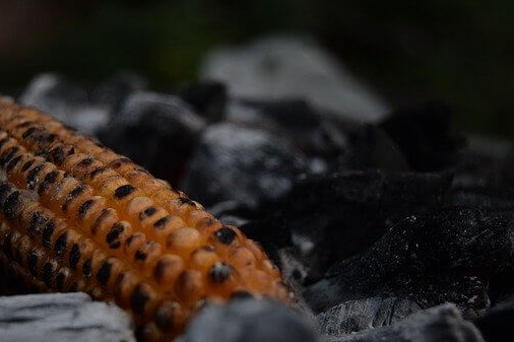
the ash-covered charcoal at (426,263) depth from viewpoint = 325 mm
